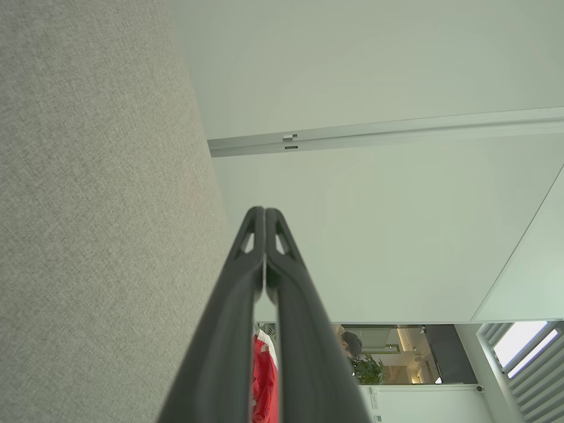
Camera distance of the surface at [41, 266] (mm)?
About 123 millimetres from the camera.
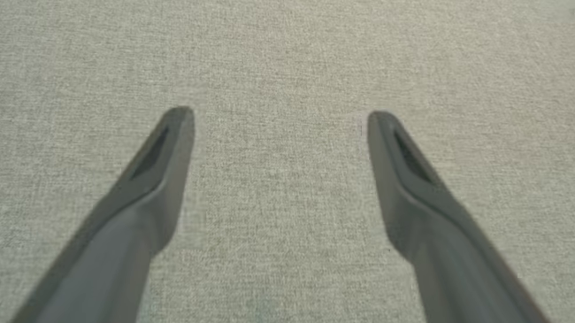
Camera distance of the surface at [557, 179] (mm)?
About 250 millimetres from the camera.
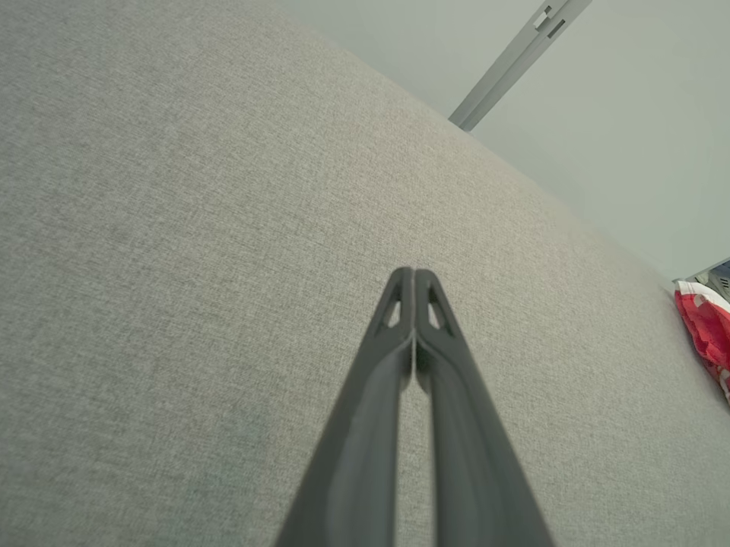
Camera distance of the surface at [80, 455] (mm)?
About 131 millimetres from the camera.
